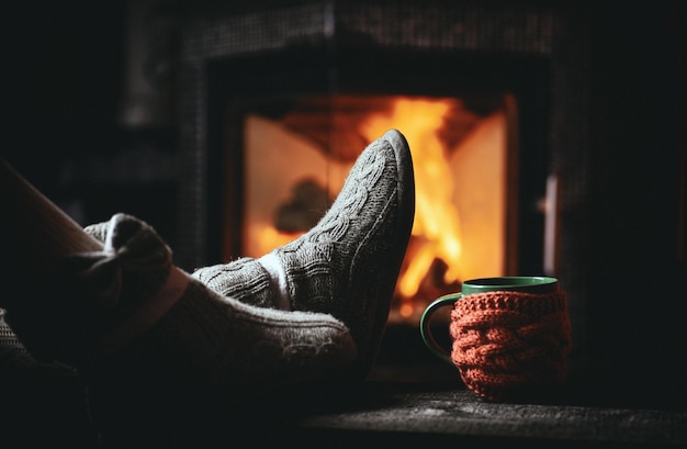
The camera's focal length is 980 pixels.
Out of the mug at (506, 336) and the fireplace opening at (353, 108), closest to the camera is the mug.
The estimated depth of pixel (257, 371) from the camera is 2.6 ft.
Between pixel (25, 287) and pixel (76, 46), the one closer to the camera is pixel (25, 287).
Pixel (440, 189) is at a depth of 5.4 ft.
